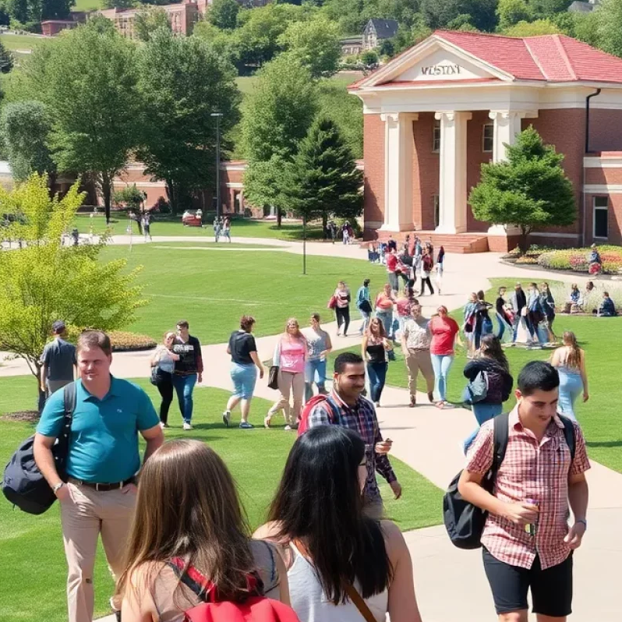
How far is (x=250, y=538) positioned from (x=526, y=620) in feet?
9.18

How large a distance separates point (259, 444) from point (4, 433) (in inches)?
148

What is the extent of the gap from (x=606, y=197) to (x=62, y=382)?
44.2 metres

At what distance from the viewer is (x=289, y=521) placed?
4513 millimetres

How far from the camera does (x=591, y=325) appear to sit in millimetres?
32979

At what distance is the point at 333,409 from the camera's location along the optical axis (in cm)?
783

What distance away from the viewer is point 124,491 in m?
7.93

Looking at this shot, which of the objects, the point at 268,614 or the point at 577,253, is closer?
the point at 268,614

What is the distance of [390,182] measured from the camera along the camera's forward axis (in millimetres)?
63470

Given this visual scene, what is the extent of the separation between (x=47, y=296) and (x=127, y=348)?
11.7 metres

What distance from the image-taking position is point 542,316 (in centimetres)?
2935

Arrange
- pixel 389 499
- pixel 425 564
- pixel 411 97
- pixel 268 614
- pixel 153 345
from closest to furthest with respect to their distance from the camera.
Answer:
pixel 268 614
pixel 425 564
pixel 389 499
pixel 153 345
pixel 411 97

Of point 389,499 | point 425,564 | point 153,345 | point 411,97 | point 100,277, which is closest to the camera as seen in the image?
point 425,564

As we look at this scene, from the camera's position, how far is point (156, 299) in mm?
42243

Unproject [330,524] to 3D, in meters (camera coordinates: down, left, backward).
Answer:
(0.73, -0.07, -4.45)

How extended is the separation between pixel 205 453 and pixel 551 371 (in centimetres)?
282

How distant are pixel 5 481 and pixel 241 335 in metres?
10.3

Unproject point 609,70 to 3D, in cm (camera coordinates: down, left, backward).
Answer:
(-1119, -1391, -6045)

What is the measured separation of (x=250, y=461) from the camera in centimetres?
1565

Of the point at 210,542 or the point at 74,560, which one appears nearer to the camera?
the point at 210,542

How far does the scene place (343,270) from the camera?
160 feet

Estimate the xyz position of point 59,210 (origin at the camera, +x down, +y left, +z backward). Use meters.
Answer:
(-1.58, 3.94, -20.56)
